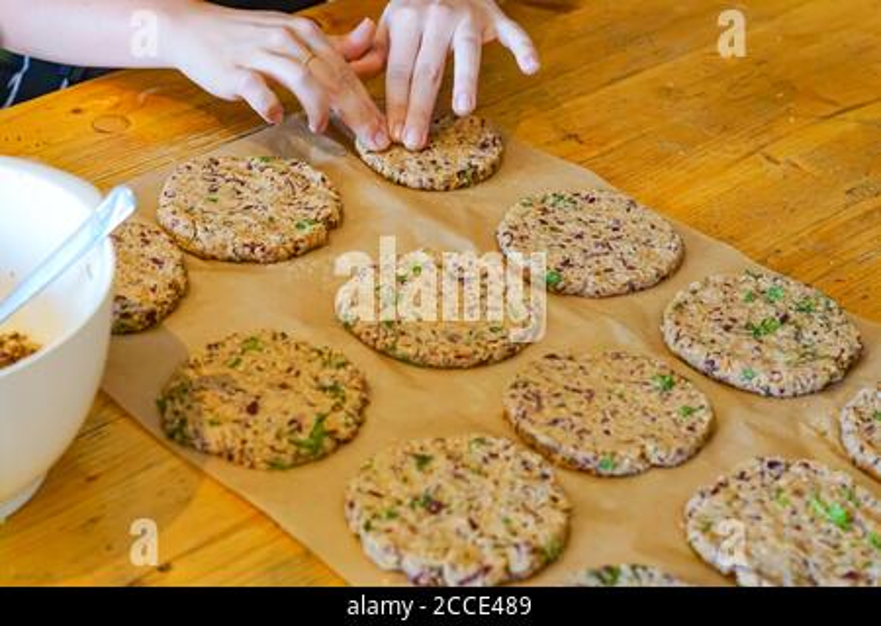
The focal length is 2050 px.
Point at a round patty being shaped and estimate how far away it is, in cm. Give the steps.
Pixel: (459, 511)
Edges: (347, 503), (568, 517)
Size in the image = √((568 − 347)² + (517 − 503)²) = 221 px
Real size ≈ 8.8 cm
Depth = focal length × real size ÷ size in the image = 2050 × 8.8 ÷ 221 = 81.6 cm
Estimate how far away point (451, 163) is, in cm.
102.3
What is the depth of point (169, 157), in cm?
103.1
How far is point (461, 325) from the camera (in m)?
0.92
